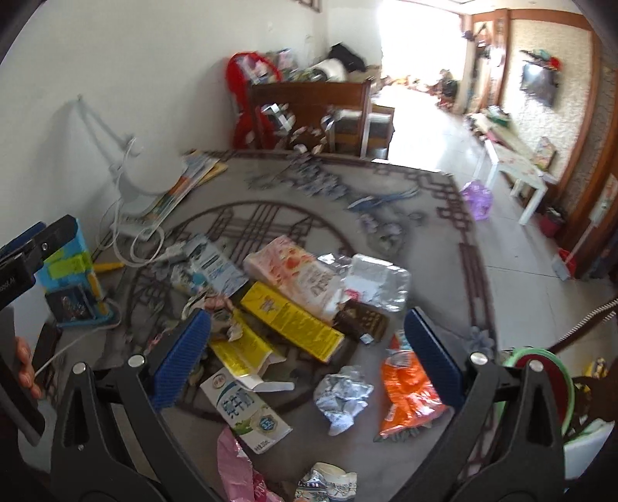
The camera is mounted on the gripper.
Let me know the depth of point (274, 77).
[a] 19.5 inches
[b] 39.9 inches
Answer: b
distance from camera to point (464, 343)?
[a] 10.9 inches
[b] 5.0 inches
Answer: a
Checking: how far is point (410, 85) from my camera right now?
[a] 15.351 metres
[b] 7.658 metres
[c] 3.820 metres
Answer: c
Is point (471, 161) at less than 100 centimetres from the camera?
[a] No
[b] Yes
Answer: a
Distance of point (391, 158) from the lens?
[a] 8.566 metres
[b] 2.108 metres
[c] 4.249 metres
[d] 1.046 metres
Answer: b
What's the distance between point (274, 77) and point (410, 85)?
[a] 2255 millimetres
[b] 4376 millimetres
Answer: b
